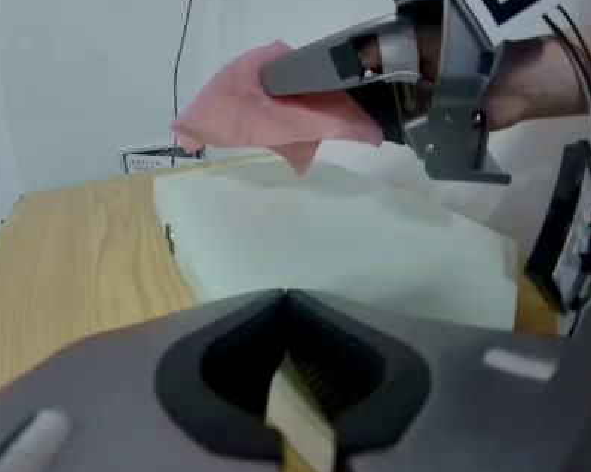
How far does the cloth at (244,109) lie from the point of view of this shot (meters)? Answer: 0.153 m.
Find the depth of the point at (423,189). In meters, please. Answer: Approximately 0.352 m.
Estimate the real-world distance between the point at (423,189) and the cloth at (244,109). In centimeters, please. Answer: They're about 32.8 cm apart.
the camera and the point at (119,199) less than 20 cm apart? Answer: no
